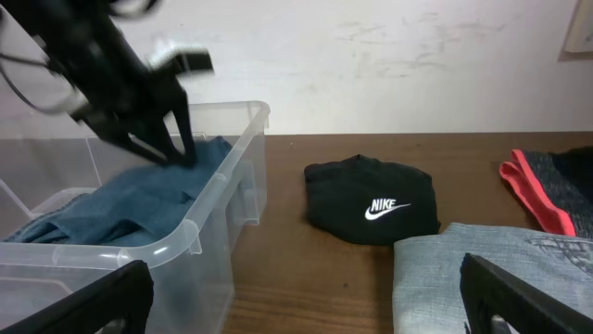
If you measured straight from pixel [170, 93] to pixel [253, 158] with a ruler, what would you get (metres)? Answer: Approximately 0.11 meters.
What is the distance between the camera and pixel [451, 40] (metres)? Answer: Estimated at 0.49 meters.
In terms of depth, which comes first from the camera: pixel [151, 95] or pixel [253, 158]? Answer: Pixel [151, 95] is closest.
Work out how far pixel [151, 95] is from pixel [268, 86]. Measure in metres. Answer: About 0.34 meters apart.
Of pixel [268, 86] and pixel [395, 290], which one is farther from the camera? Answer: Pixel [268, 86] is the farther one.
For this image, determine the depth of pixel [170, 93]. Measure in metres. Answer: The depth is 0.27 meters.
What's the depth of pixel [250, 276] in this frame (metres)? Answer: I'd estimate 0.32 meters.
What is the Euclidean distance between pixel [451, 40] and pixel [250, 276] (metres)? Answer: That's roughly 0.48 meters.
